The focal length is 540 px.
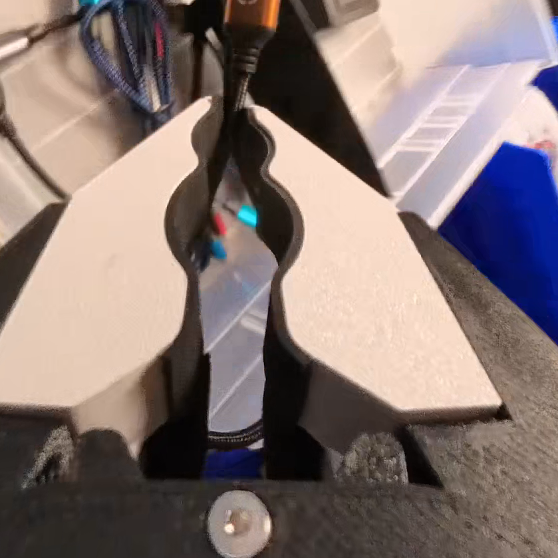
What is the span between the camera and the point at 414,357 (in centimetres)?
7.7

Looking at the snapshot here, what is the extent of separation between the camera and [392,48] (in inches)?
14.46

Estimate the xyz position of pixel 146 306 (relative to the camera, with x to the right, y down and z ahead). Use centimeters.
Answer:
(-1.9, 0.3, 7.9)

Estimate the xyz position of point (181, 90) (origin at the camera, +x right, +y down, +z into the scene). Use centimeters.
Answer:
(-5.2, -10.3, 27.1)

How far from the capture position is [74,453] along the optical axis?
0.212ft

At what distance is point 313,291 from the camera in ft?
0.275

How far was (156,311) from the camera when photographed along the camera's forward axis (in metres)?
0.079

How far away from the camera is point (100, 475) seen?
62mm

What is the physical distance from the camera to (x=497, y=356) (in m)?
0.079

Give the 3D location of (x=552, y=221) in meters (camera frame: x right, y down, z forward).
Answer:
(0.204, -0.049, 0.420)

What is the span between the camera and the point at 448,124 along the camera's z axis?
0.304 m

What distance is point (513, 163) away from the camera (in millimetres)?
397
